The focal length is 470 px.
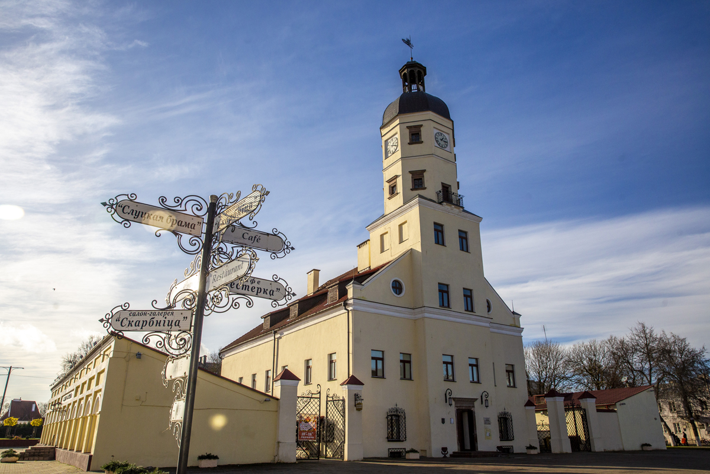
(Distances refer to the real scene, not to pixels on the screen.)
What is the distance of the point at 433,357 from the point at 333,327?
5513 mm

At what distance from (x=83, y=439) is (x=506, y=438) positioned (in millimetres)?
20958

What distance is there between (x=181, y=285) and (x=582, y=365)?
2070 inches

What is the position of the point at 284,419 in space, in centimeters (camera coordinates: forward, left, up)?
(1800, 272, -703)

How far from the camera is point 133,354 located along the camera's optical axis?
1569 cm

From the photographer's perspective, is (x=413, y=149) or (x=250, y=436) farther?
(x=413, y=149)

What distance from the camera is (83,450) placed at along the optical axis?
15984 millimetres

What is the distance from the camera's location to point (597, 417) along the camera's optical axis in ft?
93.4

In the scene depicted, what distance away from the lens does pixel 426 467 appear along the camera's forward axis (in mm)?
16719

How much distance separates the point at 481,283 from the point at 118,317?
78.5 feet

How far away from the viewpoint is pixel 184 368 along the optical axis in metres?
7.62

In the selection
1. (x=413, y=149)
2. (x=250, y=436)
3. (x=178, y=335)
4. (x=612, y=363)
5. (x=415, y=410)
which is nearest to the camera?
(x=178, y=335)

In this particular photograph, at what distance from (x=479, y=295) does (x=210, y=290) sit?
2264cm

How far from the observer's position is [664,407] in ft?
206

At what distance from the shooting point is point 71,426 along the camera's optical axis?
20.7 meters

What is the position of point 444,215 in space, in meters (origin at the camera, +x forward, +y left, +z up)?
(28.03, -5.34, 1.30)

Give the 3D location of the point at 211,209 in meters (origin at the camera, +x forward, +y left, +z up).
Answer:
(8.01, 2.46, 0.47)

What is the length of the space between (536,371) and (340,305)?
38911 millimetres

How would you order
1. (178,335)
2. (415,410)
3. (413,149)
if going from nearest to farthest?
1. (178,335)
2. (415,410)
3. (413,149)

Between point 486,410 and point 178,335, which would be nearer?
point 178,335

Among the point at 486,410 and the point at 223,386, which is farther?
the point at 486,410

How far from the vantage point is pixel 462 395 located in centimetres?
2488

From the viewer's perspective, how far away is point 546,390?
170 feet
